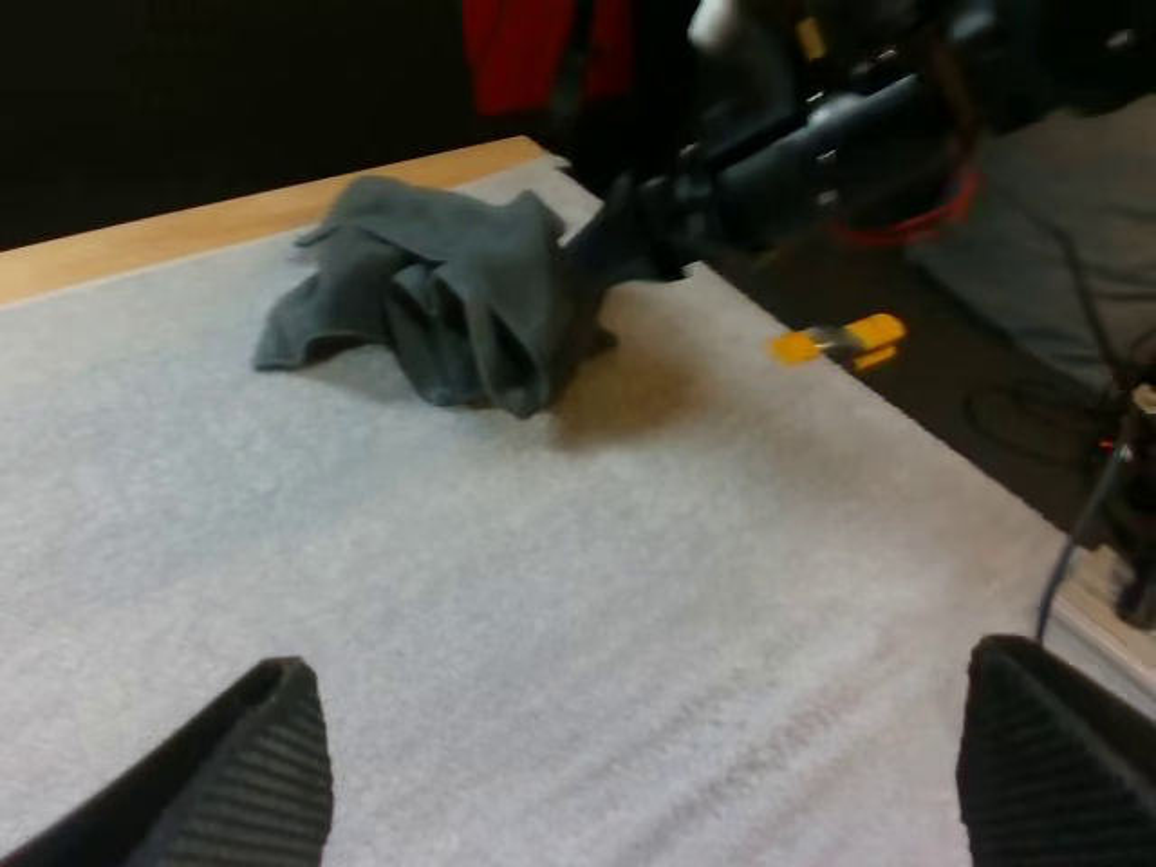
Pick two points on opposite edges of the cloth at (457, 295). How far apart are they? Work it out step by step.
Actual size ≈ 17.9 cm
Opposite edges: (313, 276), (594, 314)
Size in pixels = sqrt((594 - 313)^2 + (314 - 276)^2) = 284 px
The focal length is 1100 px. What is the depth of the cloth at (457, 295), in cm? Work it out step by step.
Depth = focal length * actual size / size in pixels = 1100 * 17.9 / 284 = 69.3 cm
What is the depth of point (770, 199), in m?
0.468
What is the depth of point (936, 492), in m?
0.739
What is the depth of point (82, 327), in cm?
67.1
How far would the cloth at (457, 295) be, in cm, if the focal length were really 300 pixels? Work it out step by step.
Depth = focal length * actual size / size in pixels = 300 * 17.9 / 284 = 18.9 cm
